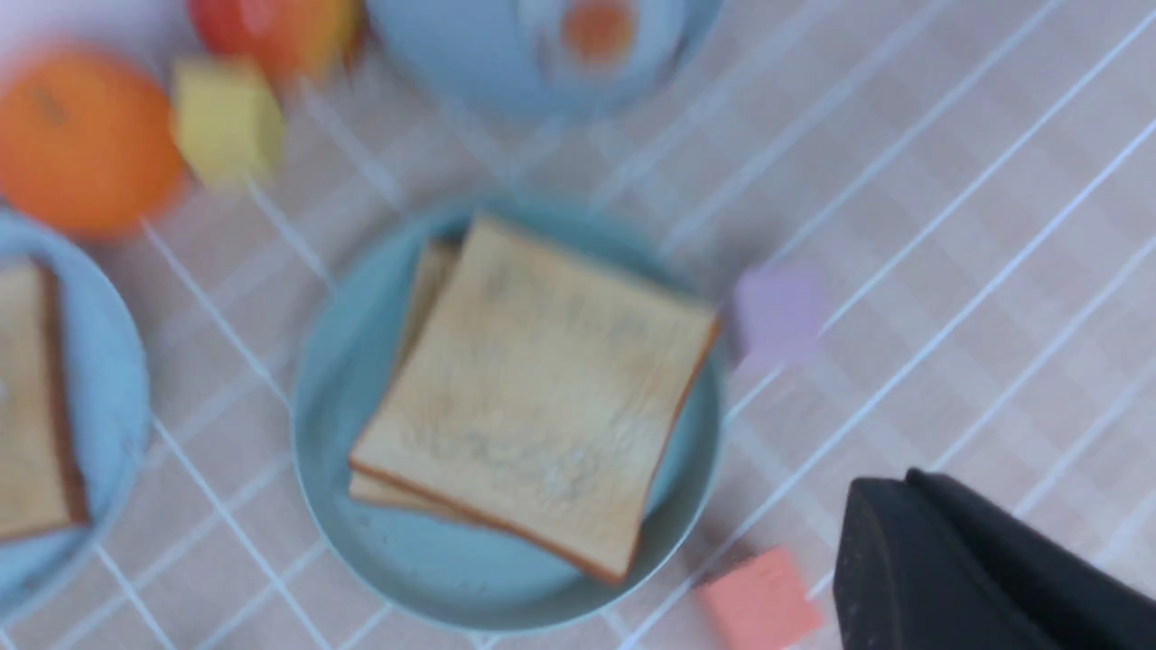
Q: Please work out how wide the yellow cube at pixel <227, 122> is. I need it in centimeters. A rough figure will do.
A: Best guess: 5 cm.
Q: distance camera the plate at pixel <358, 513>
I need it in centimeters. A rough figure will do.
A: Approximately 33 cm.
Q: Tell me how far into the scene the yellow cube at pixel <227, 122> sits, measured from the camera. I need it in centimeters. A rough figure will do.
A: That's 35 cm.
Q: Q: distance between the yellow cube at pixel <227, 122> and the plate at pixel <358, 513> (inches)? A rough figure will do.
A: My estimate is 7 in.
